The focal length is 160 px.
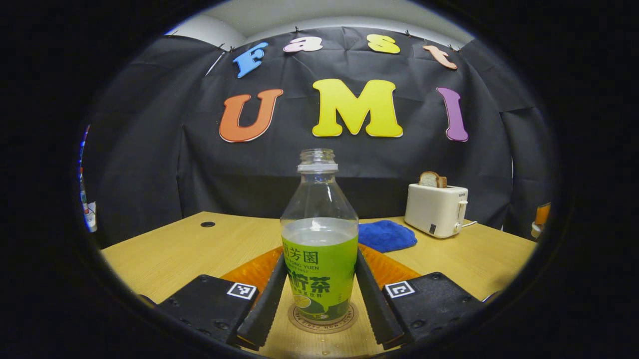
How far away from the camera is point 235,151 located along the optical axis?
1.680 ft

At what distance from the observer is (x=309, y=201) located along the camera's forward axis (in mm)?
96

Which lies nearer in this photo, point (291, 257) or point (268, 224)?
point (291, 257)

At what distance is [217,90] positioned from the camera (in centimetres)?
53.9

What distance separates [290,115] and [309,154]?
0.475 metres

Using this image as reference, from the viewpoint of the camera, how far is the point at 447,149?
0.442 metres

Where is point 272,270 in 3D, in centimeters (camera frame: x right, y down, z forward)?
(-3.2, 7.0, 8.9)

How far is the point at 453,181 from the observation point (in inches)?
17.68

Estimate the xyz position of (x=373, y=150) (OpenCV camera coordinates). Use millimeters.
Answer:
(173, -111, 476)

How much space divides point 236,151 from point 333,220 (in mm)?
542

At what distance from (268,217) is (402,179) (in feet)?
1.574

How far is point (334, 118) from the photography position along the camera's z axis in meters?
0.483

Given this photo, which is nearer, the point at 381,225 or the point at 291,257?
the point at 291,257

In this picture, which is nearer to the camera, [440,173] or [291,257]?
[291,257]

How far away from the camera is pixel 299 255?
8.7 centimetres

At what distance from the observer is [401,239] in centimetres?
31.0

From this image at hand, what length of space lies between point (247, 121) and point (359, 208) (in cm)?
53.8

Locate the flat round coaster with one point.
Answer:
[321,328]
